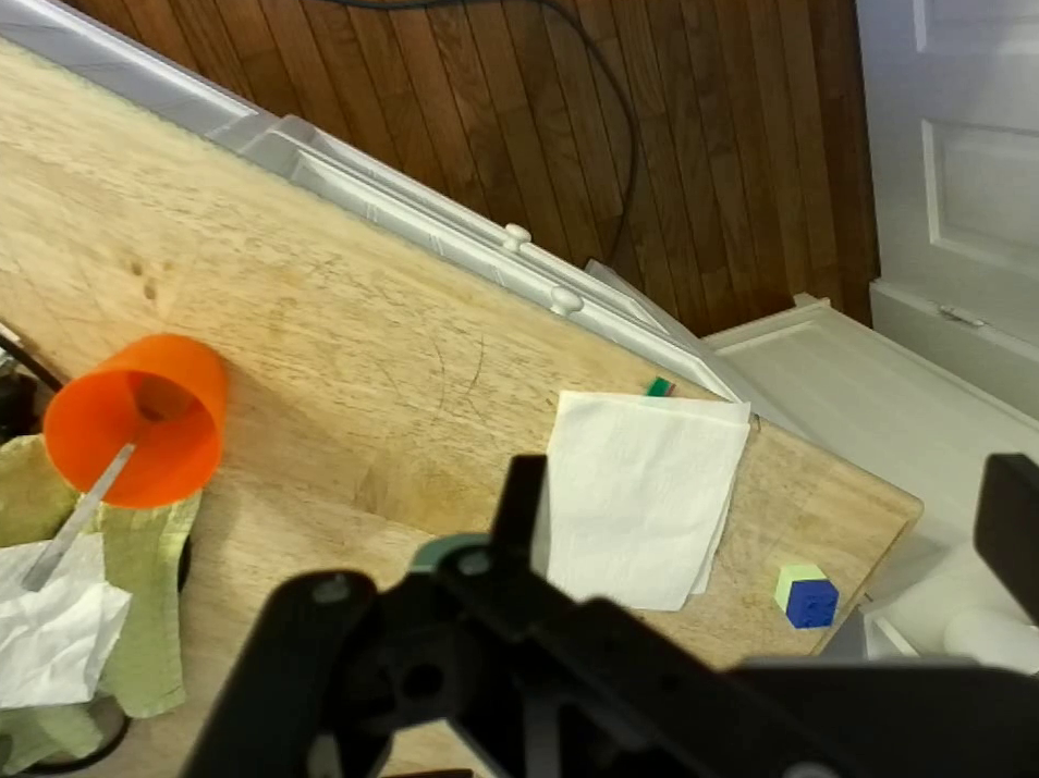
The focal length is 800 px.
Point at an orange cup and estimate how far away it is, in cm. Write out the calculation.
Location: (176, 452)
Edge pixels: (127, 508), (140, 339)
Size in the image = √((140 - 127)² + (508 - 339)²) = 169 px
Actual size ≈ 8.5 cm
Distance from the camera = focal length · actual size / size in the image = 800 · 8.5 / 169 = 40.2 cm
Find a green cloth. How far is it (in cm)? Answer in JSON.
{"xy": [150, 626], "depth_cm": 46.6}
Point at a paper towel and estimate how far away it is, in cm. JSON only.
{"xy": [639, 501], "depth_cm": 57.9}
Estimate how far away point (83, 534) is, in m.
0.418
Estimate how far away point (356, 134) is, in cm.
123.9
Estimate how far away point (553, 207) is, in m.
1.367
